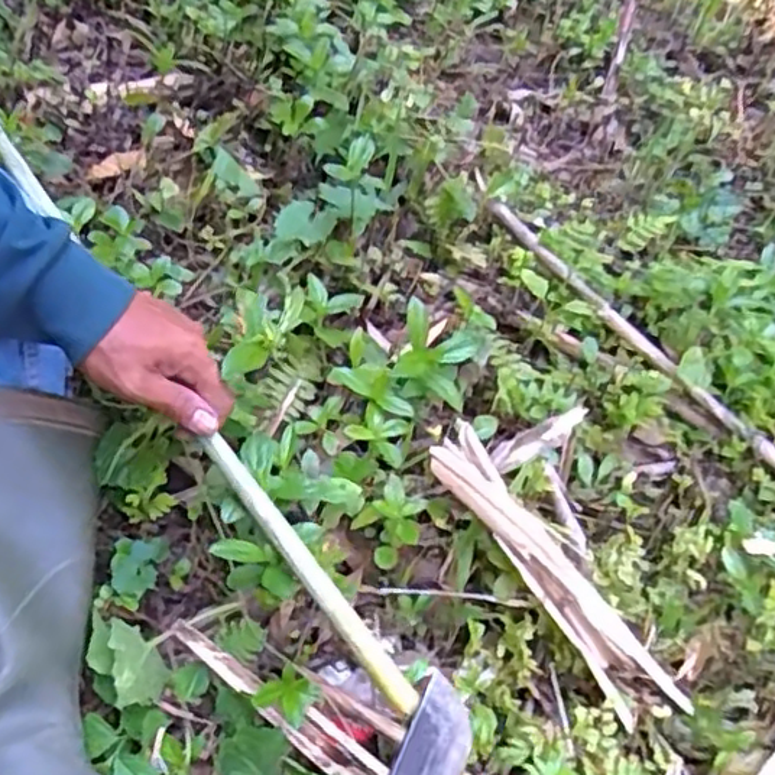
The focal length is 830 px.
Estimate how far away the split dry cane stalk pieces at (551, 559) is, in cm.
54.1
